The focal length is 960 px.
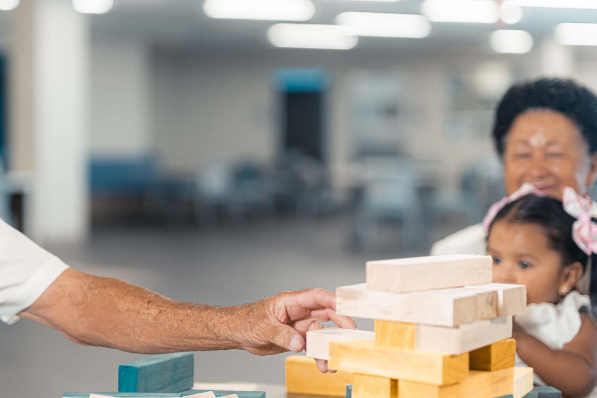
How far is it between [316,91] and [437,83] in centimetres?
250

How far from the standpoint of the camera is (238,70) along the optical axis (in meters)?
19.5

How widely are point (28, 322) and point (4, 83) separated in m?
11.1

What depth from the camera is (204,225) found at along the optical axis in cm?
1440

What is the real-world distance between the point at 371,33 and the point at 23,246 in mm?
14354

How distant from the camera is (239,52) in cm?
1922

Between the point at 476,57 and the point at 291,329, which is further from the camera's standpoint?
the point at 476,57

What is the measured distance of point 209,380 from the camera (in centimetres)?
481

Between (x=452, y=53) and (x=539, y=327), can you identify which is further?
(x=452, y=53)

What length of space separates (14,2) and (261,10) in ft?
10.9

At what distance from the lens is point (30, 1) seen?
11313 millimetres

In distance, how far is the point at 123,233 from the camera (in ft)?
42.6

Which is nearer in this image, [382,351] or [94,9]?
[382,351]

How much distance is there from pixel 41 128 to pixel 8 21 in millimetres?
2771

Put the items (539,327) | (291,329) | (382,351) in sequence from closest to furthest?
(382,351), (291,329), (539,327)

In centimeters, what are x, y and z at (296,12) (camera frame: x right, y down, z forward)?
(-3, -258, 1323)

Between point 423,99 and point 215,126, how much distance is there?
14.1ft

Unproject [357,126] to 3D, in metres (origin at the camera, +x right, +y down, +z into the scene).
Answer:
(1.22, -1.52, 20.13)

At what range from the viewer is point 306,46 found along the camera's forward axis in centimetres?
1829

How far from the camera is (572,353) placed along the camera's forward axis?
190 cm

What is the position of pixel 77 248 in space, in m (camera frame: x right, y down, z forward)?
(-2.55, 0.57, 10.98)

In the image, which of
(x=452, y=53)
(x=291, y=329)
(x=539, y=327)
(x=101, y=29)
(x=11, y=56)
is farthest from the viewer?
(x=452, y=53)

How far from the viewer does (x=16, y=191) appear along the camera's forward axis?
11.1 metres
